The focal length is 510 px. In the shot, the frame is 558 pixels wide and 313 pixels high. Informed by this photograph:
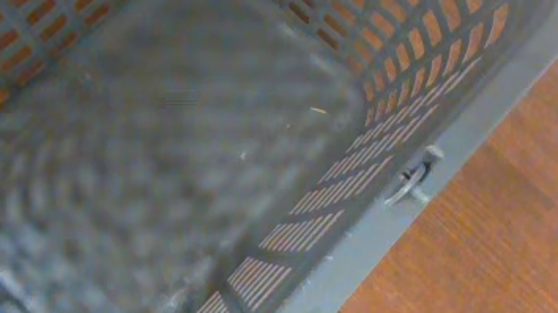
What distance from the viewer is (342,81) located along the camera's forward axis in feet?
1.575

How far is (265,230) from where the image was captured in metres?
0.441

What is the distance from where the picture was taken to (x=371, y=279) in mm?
469

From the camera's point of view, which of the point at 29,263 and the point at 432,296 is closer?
the point at 29,263

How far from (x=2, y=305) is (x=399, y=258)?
13.34 inches

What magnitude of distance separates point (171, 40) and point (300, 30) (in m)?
0.120

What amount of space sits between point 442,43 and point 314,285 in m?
0.196

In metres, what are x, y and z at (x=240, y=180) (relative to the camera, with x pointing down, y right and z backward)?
(0.021, -0.033, -0.453)

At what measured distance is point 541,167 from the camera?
20.06 inches

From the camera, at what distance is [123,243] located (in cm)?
43.1

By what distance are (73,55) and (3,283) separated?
7.83 inches

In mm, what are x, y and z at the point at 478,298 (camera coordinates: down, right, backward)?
(136, 191, -473)

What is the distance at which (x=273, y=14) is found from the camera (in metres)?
0.493

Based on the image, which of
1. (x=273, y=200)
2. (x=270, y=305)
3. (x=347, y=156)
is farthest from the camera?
(x=273, y=200)

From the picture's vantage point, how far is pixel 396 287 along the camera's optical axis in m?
0.470

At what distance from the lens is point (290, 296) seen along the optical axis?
0.192 meters

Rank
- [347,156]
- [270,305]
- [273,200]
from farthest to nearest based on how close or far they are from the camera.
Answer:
[273,200], [347,156], [270,305]

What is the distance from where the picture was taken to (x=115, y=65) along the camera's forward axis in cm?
46.7

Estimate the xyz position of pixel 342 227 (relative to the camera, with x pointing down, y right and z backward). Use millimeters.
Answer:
(29, 26, -206)

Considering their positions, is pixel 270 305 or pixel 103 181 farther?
pixel 103 181

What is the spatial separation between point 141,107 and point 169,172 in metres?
0.064

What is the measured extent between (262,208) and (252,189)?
0.061ft
